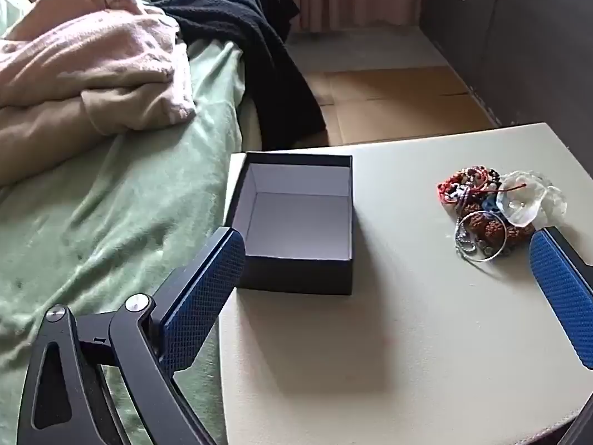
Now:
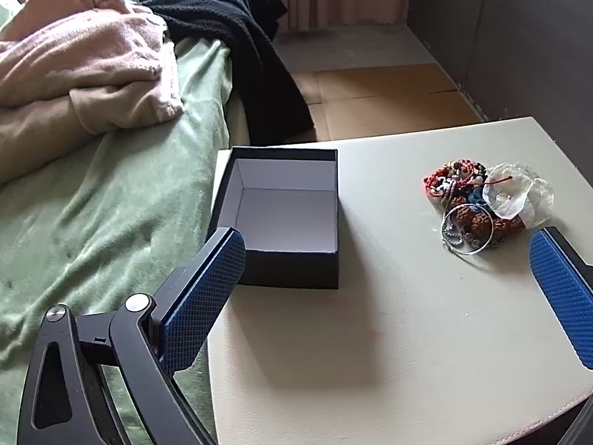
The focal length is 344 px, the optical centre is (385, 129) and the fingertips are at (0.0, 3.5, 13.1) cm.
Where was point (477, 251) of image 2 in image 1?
[490, 259]
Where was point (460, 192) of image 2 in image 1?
[474, 200]
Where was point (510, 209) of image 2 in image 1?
[524, 216]
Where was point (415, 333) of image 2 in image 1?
[426, 341]
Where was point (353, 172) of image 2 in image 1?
[367, 178]
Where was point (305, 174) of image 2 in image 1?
[319, 179]
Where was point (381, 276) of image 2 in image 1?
[394, 283]
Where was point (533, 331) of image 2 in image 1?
[543, 342]
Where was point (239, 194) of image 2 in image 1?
[252, 199]
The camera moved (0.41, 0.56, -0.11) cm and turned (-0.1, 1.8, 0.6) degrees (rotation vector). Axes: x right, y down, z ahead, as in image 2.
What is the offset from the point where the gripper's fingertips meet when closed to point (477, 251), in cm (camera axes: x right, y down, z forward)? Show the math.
In image 1: (490, 259)
Lens distortion: too large to triangulate
Depth by eye ≈ 29.7 cm
Right of the camera ≈ 8.6 cm
Down from the camera ≈ 11.4 cm
Offset = (right, down, depth) − fingertips = (8.6, 11.4, 29.7) − (0.0, 3.5, 13.1) = (8.6, 7.9, 16.6) cm
Between the fingers? no
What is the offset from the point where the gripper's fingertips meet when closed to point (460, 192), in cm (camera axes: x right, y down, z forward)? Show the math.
In image 1: (474, 200)
Lens distortion: small
With the camera's turn undone = (474, 200) rotated by (0.1, -1.8, -0.6) degrees = (463, 198)
Shift in y = 198 − 192 = 6 px, too small to triangulate
Depth by eye ≈ 34.0 cm
Right of the camera ≈ 7.7 cm
Down from the camera ≈ 6.5 cm
Offset = (right, down, depth) − fingertips = (7.7, 6.5, 34.0) − (0.0, 3.5, 13.1) = (7.7, 3.0, 20.9) cm
Between the fingers? no
